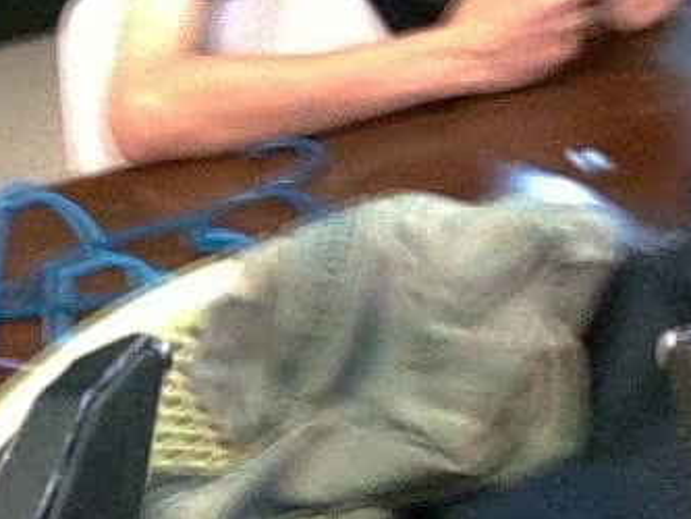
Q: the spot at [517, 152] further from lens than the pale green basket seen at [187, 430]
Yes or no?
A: yes
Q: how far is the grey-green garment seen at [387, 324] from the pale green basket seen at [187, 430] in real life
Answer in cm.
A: Somewhere around 9.4 centimetres.
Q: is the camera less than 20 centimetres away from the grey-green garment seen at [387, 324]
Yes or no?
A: no
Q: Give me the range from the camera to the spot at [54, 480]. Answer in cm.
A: Looks like 7.7 centimetres.
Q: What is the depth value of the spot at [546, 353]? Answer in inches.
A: Around 11.3 inches.
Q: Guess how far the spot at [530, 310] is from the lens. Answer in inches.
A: It's about 11.7 inches away.
